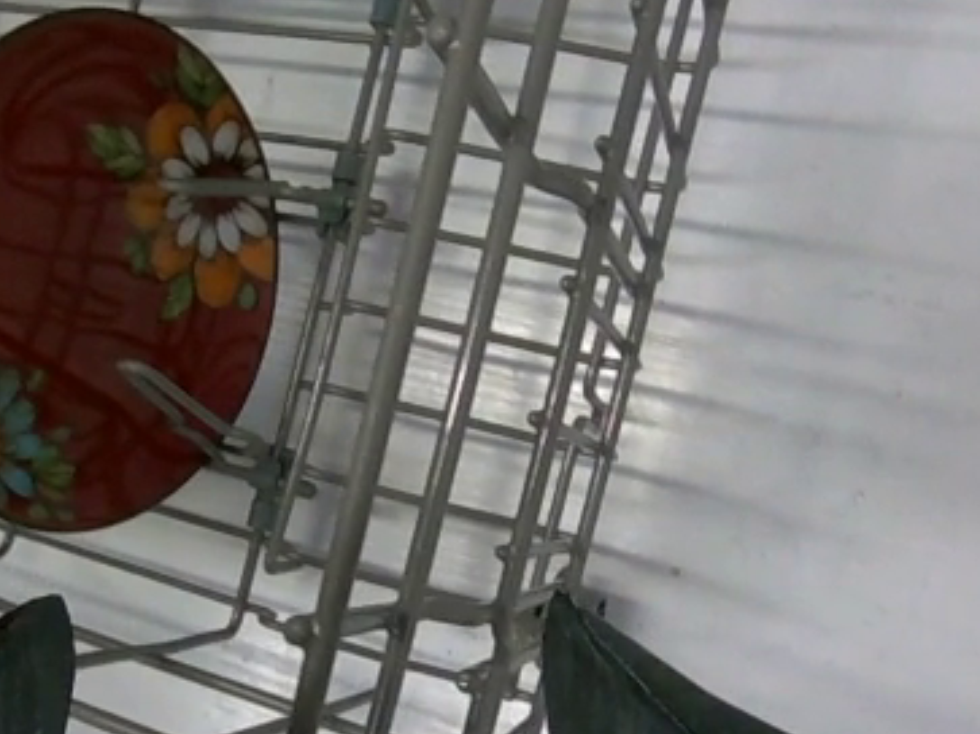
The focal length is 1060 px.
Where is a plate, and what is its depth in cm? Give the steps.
Position in the image: (44, 268)
Edges: (56, 530), (103, 11)
Span in pixels = sqrt((103 - 56)^2 + (530 - 11)^2) = 521 px
True span ≈ 15.3 cm
Distance = focal length * true span / span in pixels = 1060 * 15.3 / 521 = 31.1 cm
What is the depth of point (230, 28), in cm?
41.6
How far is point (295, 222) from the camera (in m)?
0.408
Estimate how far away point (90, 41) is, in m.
0.303
